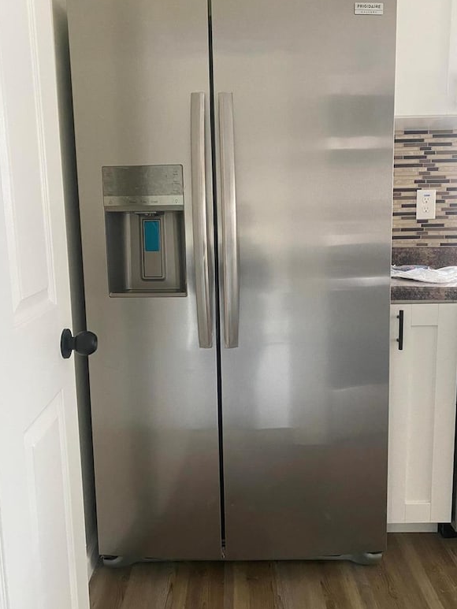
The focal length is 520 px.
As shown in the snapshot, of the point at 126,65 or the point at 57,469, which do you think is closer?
the point at 57,469

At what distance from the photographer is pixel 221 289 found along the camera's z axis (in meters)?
1.61

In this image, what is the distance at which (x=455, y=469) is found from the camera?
1864 mm

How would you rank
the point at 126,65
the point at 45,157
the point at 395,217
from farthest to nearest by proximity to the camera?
the point at 395,217 → the point at 126,65 → the point at 45,157

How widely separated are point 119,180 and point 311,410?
96cm

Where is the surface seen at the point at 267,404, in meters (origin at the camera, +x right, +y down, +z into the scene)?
(0.13, 0.33, 1.70)

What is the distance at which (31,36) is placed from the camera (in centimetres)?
93

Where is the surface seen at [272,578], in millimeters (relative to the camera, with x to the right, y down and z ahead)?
(149, 935, 1789)

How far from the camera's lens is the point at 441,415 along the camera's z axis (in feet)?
6.05

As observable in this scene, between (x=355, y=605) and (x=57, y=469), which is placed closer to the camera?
(x=57, y=469)

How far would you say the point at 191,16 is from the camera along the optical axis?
1.51m

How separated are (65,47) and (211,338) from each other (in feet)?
3.47

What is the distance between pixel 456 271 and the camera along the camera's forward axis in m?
2.02

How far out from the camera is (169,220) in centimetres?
168

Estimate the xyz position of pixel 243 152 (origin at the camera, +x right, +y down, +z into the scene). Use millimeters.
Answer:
(44, -462, 1566)

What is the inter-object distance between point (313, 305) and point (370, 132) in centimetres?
56

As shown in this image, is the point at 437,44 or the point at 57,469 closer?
the point at 57,469

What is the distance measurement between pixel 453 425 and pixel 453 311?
413 mm

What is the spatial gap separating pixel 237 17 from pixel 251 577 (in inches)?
71.0

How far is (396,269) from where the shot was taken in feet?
6.78

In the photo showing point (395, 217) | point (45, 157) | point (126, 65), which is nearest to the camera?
point (45, 157)

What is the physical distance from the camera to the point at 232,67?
1.53 m

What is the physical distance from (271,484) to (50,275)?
109 cm
